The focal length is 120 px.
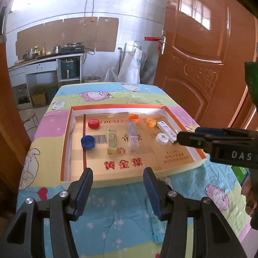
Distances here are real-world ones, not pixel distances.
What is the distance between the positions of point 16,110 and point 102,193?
245 mm

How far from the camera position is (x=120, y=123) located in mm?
326

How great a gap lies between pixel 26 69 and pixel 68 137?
5.532 feet

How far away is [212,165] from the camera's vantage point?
262 millimetres

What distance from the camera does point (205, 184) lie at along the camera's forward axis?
0.693 ft

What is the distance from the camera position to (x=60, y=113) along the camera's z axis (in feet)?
1.093

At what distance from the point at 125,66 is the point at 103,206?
5.223 ft

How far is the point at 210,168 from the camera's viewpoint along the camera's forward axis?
0.832ft

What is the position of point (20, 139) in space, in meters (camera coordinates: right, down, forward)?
(-0.230, 0.018, 0.184)

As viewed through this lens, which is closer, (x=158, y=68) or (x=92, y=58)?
(x=158, y=68)

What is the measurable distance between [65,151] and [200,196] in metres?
0.286

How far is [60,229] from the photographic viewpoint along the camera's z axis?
3.8cm

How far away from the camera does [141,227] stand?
0.140 m

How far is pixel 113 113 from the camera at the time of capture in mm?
358

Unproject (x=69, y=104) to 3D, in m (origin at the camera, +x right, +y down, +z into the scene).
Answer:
(-0.203, -0.088, 0.382)

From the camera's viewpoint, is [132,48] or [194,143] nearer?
[194,143]

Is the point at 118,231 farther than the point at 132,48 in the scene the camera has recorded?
No
